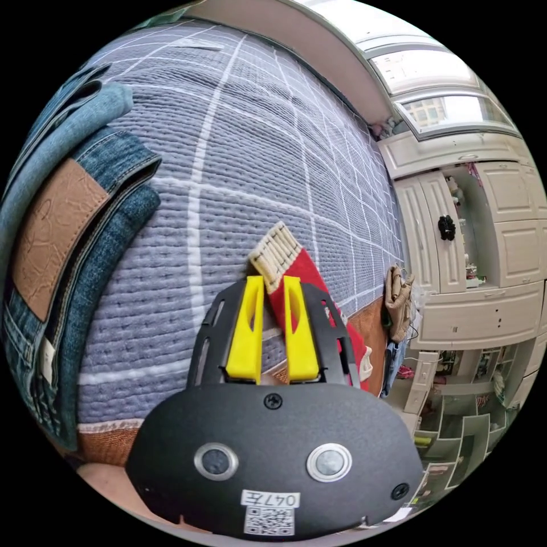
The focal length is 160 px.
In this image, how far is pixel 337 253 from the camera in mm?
632

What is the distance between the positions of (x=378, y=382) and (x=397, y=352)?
1.083ft

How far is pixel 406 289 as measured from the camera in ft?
3.279

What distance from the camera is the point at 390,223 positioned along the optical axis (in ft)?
5.269

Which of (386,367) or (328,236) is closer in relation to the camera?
(328,236)

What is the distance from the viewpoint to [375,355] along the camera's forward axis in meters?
1.001

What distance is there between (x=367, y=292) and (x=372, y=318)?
0.201m

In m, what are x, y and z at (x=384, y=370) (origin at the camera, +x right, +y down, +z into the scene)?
(1.105, 0.923, 1.240)

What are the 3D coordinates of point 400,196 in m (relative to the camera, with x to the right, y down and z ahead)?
(2.087, -1.368, 1.957)

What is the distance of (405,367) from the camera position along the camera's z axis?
192.5cm

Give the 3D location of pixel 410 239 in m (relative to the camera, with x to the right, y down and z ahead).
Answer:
(2.125, -0.616, 1.938)

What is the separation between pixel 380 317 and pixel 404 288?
29.5cm

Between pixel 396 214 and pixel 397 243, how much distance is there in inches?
22.86

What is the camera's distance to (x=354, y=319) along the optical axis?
72.4 centimetres

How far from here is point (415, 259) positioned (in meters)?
1.908

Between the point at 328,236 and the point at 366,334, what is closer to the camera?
the point at 328,236

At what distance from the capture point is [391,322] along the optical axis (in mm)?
1070

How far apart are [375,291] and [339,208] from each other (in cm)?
64.5

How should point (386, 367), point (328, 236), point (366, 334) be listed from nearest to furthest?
point (328, 236) < point (366, 334) < point (386, 367)

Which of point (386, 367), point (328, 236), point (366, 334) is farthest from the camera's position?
point (386, 367)

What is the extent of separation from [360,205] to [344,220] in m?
0.370

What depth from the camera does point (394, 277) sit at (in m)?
1.104
